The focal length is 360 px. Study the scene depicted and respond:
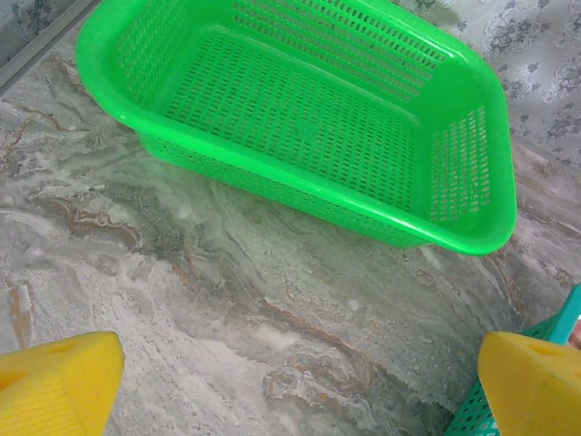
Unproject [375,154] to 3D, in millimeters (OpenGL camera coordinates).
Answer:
(93, 74, -414)

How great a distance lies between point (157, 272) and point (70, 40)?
260 mm

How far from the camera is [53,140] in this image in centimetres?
30.3

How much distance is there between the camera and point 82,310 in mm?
261

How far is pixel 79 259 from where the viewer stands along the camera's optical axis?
0.274 meters

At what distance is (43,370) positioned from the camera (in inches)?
2.75

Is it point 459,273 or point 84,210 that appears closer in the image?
point 84,210

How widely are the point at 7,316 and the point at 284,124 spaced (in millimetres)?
291

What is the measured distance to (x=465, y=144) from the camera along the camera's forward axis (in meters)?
0.390

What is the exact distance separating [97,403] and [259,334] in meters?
0.219

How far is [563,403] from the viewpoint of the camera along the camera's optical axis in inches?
2.57

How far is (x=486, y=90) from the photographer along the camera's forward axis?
392 mm

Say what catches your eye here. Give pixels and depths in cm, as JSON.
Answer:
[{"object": "green basket", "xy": [300, 119], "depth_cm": 39.8}, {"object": "teal basket", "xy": [461, 423], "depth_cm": 30.4}]

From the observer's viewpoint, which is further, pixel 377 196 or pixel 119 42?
pixel 377 196

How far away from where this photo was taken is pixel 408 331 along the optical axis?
0.344 metres

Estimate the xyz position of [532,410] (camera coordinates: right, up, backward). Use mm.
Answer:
(50, -40, -74)

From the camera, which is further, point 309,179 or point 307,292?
point 307,292

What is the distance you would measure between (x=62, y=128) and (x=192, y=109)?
11.6 centimetres
